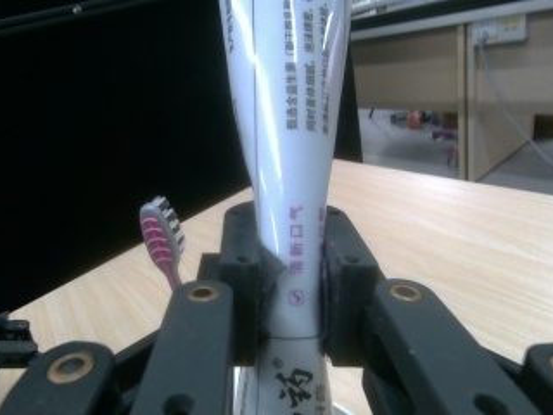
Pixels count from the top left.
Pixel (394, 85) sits 5.7 feet from the camera.
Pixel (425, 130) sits 7.4 feet from the camera.
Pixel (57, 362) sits 0.2 feet from the camera.
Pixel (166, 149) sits 2.5 feet from the camera.
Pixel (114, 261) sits 1.6 feet from the camera.
